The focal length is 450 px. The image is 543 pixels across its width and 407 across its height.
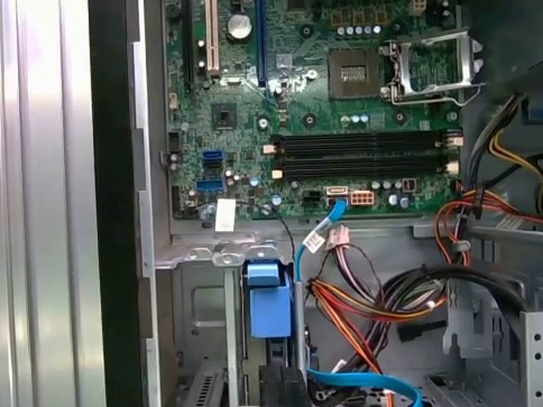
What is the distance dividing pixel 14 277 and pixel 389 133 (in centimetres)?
35.4

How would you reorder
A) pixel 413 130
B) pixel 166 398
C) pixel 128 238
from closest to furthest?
1. pixel 128 238
2. pixel 166 398
3. pixel 413 130

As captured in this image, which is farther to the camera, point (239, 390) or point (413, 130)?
point (413, 130)

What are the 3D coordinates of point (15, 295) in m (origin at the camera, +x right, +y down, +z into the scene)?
(-0.233, 0.084, 0.389)

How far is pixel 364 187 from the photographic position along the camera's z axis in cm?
37.4

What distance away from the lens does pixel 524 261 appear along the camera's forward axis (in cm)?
28.9

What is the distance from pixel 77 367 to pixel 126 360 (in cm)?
21.4

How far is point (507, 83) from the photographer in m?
0.329

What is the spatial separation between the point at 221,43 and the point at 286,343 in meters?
0.254

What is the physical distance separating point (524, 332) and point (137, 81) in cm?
23.8

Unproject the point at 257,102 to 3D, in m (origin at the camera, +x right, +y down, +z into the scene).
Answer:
(-0.012, -0.085, 0.374)

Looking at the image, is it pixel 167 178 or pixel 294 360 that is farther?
pixel 167 178

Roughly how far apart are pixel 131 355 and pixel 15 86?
0.297 metres

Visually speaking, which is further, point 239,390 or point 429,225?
point 429,225

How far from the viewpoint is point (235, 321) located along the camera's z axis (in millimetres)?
238

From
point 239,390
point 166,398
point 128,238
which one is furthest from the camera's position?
point 166,398

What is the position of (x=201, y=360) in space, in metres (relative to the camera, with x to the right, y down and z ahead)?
(-0.062, 0.139, 0.387)

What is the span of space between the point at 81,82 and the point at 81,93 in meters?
0.010

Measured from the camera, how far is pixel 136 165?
22.3 cm

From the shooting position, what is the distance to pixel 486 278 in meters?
0.306

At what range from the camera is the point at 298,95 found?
375mm

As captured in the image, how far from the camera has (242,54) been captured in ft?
1.229

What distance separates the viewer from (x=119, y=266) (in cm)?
21.8
